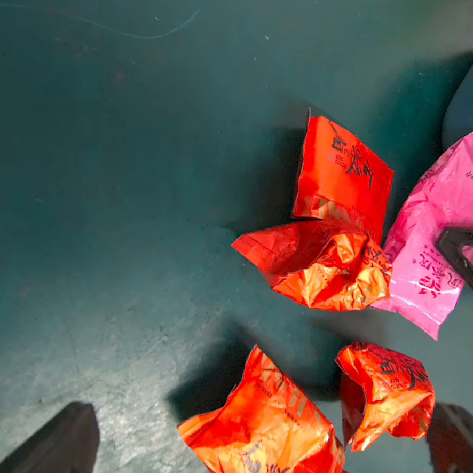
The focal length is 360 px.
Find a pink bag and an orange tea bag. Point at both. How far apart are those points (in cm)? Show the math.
Pink bag: pixel (456, 194), depth ~ 22.2 cm
Orange tea bag: pixel (385, 381), depth ~ 19.6 cm
Offset in the image plane ~ 11.1 cm
Depth offset = 22.2 - 19.6 = 2.6 cm
Distance = sqrt(offset in the image plane**2 + depth offset**2) = sqrt(11.1**2 + 2.6**2) = 11.4 cm
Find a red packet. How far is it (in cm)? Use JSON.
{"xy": [267, 445], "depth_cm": 17.3}
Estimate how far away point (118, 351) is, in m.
0.165
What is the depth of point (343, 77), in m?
0.233
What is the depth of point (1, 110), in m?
0.141
